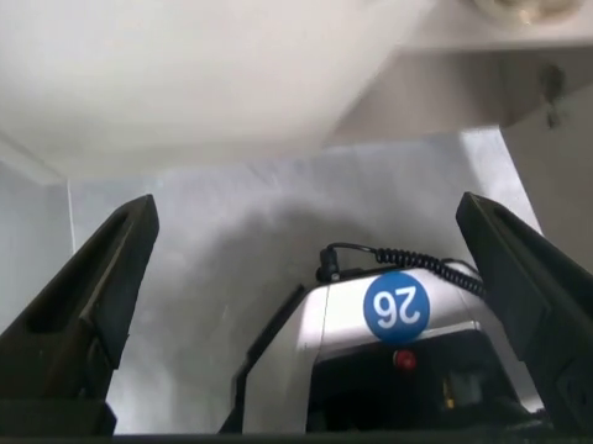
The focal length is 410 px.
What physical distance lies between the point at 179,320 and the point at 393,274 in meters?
0.391

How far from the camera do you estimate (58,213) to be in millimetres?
650

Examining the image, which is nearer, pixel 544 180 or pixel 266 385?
pixel 266 385

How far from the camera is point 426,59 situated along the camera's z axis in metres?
0.740

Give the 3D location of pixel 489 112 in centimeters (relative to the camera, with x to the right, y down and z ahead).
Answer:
(35.8, -20.3, 75.7)

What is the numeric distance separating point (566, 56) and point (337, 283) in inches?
19.18

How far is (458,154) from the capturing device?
883 millimetres

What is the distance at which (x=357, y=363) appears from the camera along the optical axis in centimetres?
54.4

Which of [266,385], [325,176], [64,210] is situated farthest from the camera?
[325,176]

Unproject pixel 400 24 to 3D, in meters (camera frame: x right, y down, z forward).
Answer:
(0.070, -0.133, 0.272)

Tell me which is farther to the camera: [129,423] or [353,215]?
[353,215]

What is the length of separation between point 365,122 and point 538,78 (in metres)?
0.293

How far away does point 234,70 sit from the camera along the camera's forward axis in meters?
0.299

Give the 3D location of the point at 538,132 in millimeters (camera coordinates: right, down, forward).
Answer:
(415, -154, 703)

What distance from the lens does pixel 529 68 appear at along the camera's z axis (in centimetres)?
69.9

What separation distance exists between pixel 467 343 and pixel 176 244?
19.99 inches

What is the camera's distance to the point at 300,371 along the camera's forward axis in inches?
20.78

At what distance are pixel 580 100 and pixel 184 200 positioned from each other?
2.179ft

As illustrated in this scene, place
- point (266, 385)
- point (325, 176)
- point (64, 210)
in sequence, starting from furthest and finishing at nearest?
point (325, 176), point (64, 210), point (266, 385)

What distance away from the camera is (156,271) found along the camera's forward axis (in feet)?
2.349

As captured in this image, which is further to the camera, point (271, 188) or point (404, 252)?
point (271, 188)

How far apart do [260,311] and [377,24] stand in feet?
1.905

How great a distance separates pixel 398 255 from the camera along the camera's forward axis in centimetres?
57.3
